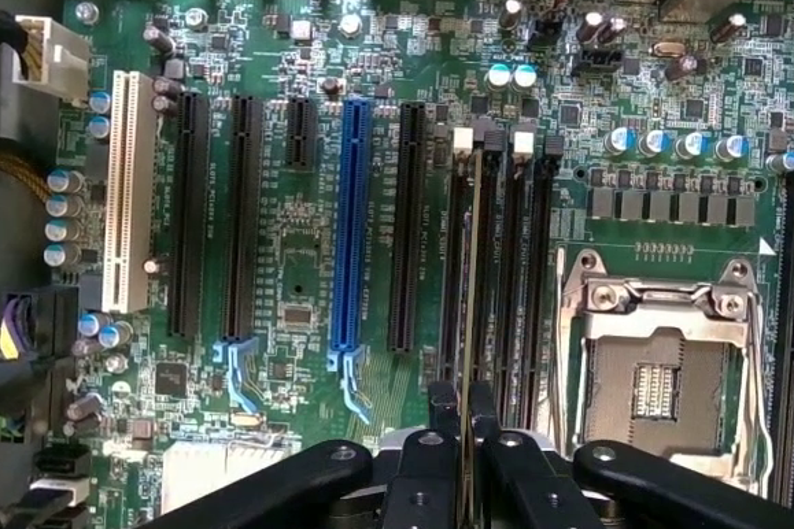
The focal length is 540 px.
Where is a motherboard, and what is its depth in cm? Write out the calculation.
Location: (351, 199)
Edge pixels: (51, 263), (780, 251)
Span in pixels = sqrt((780 - 51)**2 + (263 - 251)**2) = 729 px
Actual span ~ 26.8 cm
Distance from the camera = focal length * actual span / span in pixels = 540 * 26.8 / 729 = 19.9 cm
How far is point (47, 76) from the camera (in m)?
0.180
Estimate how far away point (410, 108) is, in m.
0.193
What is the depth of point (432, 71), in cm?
20.1
